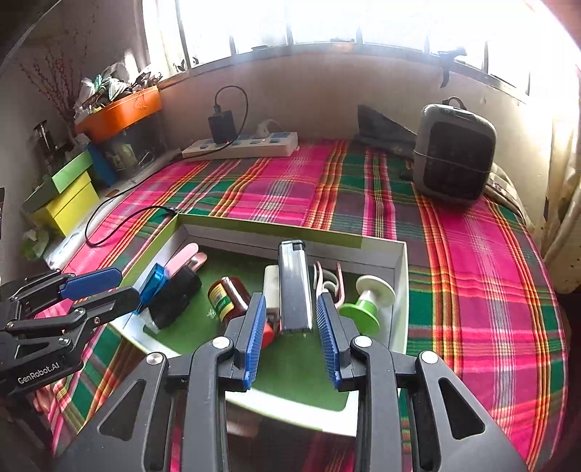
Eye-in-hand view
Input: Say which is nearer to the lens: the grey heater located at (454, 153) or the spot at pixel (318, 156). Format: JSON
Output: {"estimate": "grey heater located at (454, 153)"}
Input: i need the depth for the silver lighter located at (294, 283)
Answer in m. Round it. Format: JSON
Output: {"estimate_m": 0.16}
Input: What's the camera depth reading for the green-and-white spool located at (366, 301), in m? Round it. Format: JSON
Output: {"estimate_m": 0.15}
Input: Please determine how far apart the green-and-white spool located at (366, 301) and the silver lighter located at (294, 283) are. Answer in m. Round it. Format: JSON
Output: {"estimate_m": 0.05}
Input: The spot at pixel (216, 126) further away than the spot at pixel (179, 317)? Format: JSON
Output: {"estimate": true}
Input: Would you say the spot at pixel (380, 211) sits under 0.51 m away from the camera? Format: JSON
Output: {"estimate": true}
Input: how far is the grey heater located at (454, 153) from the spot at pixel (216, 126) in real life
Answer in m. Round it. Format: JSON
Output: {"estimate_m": 0.43}
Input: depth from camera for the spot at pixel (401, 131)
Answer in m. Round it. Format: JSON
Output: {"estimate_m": 0.34}
